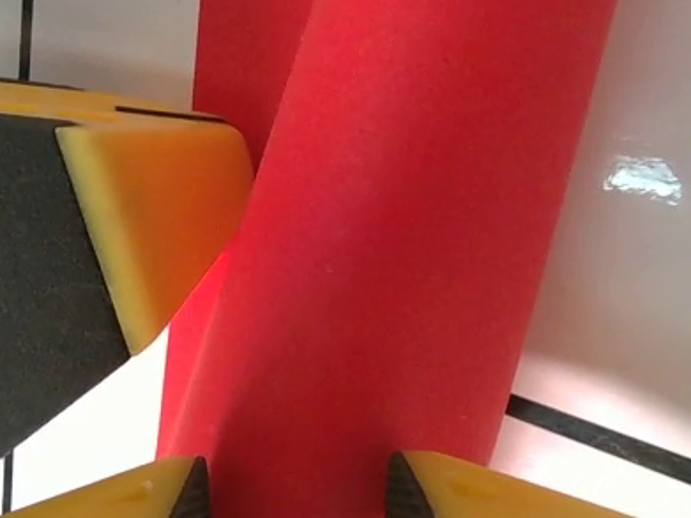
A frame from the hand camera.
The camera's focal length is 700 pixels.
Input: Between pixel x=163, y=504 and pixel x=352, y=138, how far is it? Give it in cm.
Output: 4.9 centimetres
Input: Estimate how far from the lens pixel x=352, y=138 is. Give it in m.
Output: 0.090 metres
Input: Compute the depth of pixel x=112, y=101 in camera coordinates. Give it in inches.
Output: 5.0 inches
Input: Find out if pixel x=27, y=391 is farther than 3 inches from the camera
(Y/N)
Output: Y
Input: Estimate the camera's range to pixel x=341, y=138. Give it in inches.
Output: 3.6 inches
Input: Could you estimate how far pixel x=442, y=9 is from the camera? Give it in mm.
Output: 85 millimetres
